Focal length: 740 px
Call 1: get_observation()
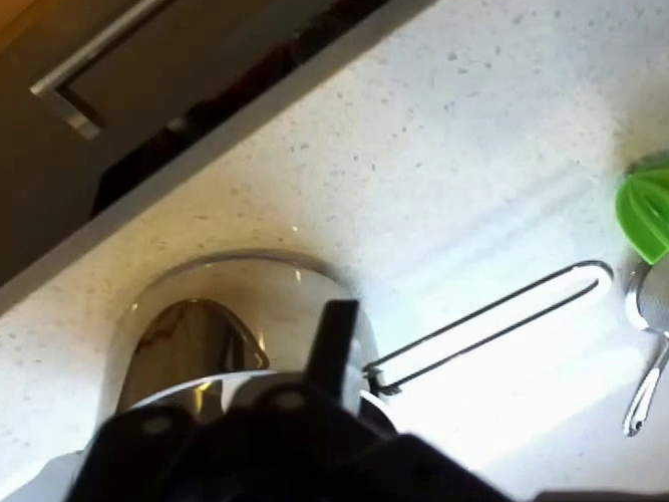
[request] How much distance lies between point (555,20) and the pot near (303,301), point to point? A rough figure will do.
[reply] roughly 0.20 meters
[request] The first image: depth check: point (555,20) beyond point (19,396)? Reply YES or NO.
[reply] NO
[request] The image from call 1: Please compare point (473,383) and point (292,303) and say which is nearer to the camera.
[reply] Point (292,303), by the look of it.
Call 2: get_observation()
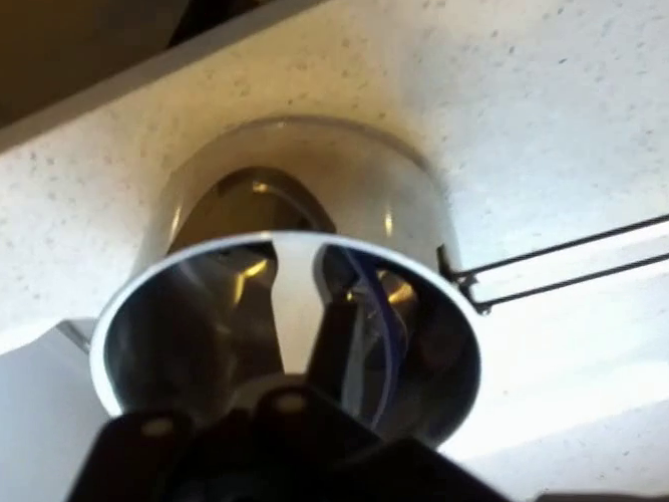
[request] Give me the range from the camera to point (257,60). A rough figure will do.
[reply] Around 0.34 meters.
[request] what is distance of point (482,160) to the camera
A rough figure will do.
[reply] Maybe 0.37 meters.
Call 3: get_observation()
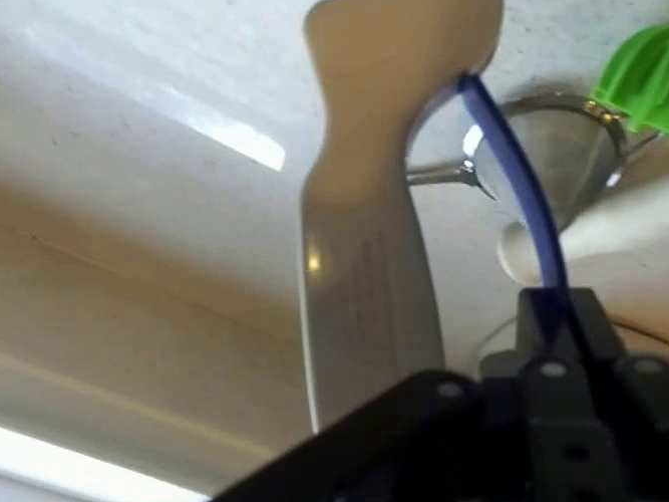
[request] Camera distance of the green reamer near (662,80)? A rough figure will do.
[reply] The camera is 0.34 meters from the green reamer near (662,80).
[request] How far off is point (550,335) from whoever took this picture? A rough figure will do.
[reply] I'd estimate 0.14 meters.
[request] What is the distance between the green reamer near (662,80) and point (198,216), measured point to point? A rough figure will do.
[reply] roughly 0.37 meters
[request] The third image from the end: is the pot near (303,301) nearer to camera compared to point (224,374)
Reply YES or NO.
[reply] NO
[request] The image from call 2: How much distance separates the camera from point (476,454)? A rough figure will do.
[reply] I'd say 0.54 meters.
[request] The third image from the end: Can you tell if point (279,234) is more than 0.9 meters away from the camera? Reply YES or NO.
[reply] NO
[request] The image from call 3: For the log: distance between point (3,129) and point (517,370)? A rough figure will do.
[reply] The distance is about 0.52 meters.
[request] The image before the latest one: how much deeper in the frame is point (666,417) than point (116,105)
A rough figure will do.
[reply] 0.15 meters.
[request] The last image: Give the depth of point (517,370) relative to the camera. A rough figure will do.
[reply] Depth: 0.13 meters.
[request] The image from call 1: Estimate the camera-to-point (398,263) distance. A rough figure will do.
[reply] That's 0.45 meters.
